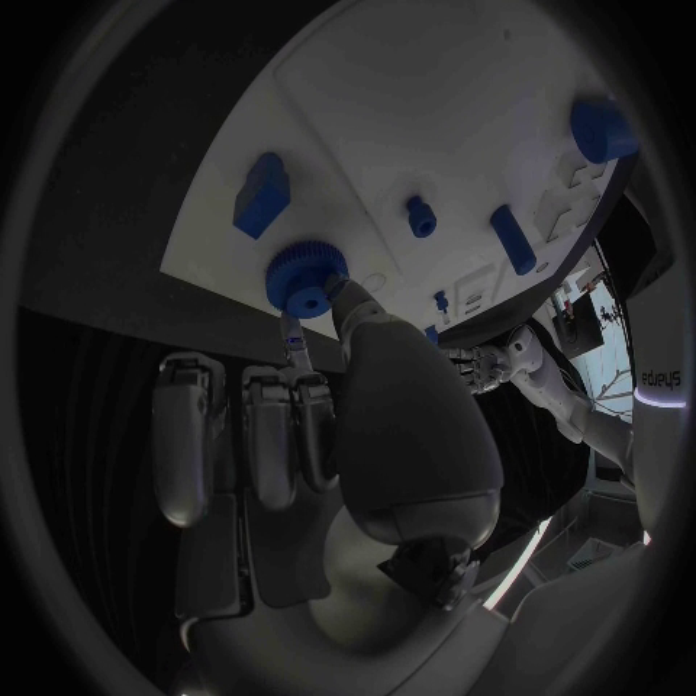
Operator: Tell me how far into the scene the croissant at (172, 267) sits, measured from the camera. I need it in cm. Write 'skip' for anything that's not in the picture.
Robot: skip
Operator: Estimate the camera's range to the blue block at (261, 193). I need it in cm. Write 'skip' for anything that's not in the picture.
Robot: 6 cm.
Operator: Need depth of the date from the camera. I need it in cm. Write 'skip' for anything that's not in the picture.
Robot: skip
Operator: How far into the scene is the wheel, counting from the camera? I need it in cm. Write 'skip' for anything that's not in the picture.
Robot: 12 cm.
